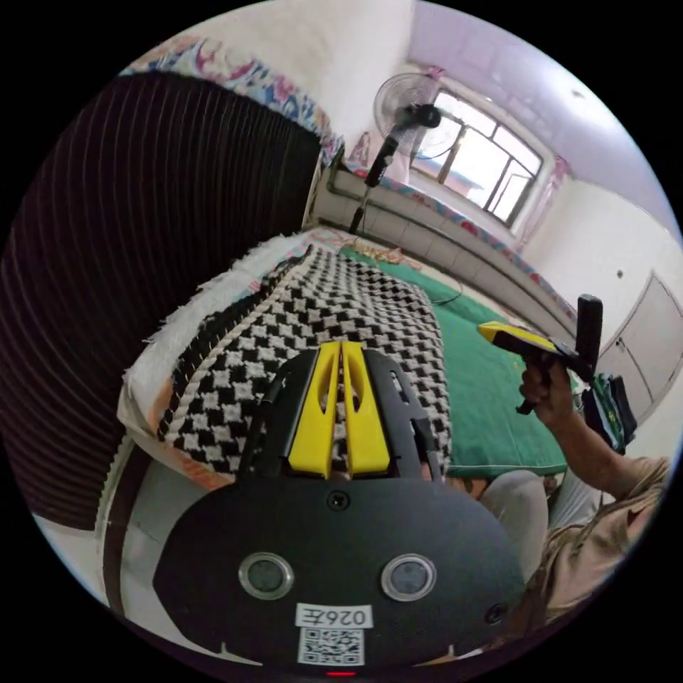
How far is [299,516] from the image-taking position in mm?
42

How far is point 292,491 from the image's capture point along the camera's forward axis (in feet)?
0.156

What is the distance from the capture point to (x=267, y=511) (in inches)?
1.66

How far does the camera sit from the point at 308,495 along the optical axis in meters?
0.047

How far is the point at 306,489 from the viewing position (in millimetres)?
49

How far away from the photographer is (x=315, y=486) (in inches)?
1.95

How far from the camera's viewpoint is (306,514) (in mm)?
42

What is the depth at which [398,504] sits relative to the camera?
0.045m
